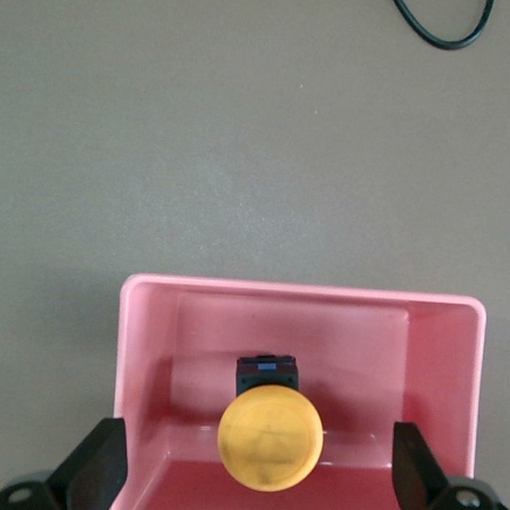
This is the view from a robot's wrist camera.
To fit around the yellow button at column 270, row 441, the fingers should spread 3.8 centimetres.
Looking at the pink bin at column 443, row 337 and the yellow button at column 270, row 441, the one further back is the pink bin.
